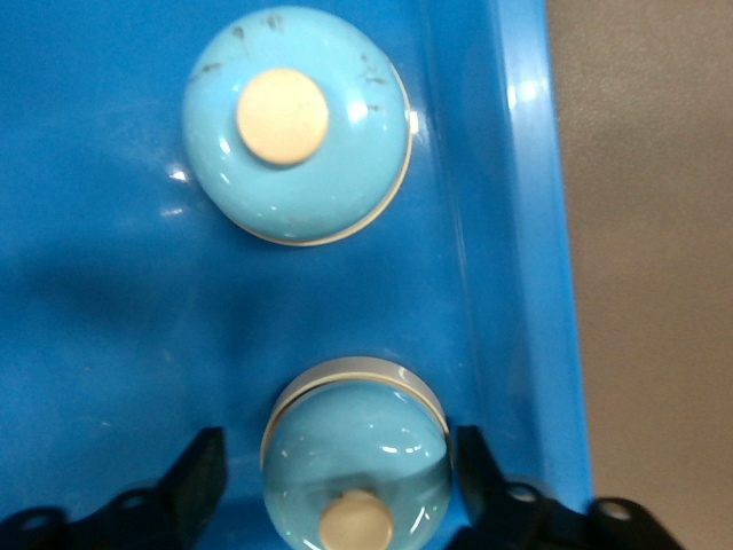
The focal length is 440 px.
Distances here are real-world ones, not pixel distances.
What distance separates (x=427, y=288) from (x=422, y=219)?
2.3 cm

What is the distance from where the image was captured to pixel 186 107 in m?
0.107

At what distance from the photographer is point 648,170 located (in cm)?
14.3

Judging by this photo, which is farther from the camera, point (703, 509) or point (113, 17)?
point (703, 509)

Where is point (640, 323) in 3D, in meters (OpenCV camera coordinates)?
(0.095, 0.016, 0.154)

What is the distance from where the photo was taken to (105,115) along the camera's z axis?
0.136m

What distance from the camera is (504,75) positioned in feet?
0.349

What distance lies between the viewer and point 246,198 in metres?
0.108

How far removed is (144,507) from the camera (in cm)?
10.5

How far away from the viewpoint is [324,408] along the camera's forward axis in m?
0.128

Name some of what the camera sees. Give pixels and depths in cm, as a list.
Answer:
- blue bell (356, 453): 12.0 cm

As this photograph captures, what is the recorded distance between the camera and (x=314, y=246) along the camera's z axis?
0.144 metres

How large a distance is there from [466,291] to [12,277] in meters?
0.151

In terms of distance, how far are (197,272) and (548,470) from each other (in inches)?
4.86

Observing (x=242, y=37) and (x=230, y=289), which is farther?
(x=230, y=289)

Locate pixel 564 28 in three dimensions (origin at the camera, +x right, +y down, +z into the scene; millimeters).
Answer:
(60, -77, 135)

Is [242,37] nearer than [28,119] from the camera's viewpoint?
Yes

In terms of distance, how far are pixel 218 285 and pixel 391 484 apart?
0.269 feet
